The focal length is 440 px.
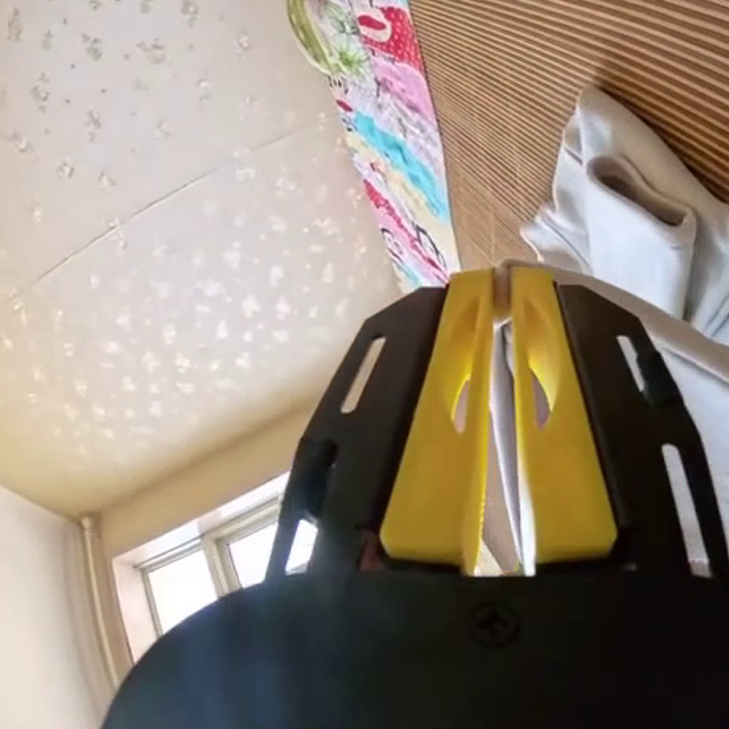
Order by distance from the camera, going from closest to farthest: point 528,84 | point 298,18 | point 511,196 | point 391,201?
1. point 528,84
2. point 511,196
3. point 298,18
4. point 391,201

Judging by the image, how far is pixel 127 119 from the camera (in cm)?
99.5

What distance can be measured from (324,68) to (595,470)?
108.3cm

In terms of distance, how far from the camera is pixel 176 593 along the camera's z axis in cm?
218.3

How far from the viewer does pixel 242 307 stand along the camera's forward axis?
1.59 metres

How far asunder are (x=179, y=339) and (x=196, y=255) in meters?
0.37

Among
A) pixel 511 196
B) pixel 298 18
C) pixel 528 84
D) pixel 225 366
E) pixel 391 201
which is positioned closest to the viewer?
pixel 528 84

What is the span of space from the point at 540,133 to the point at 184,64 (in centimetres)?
102.2

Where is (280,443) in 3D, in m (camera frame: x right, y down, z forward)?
(-0.400, 0.371, 2.125)

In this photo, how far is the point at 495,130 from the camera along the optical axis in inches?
15.81

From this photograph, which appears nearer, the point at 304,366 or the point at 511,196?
the point at 511,196

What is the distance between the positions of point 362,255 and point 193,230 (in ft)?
1.95

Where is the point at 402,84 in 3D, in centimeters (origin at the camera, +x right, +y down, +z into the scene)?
(4.0, -44.9, 63.1)

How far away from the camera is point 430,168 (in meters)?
0.70

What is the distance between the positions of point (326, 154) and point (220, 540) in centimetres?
189.8

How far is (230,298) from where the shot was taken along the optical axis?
1545mm

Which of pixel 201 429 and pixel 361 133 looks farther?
pixel 201 429

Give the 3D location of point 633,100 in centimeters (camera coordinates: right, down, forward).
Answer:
(15.5, -15.8, 19.9)

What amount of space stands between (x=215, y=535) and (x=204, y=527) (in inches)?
2.89

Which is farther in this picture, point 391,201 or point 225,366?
point 225,366

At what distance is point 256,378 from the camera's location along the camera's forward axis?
1.90 m

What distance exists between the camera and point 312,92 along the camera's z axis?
108.2 cm

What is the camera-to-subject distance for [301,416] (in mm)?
2162
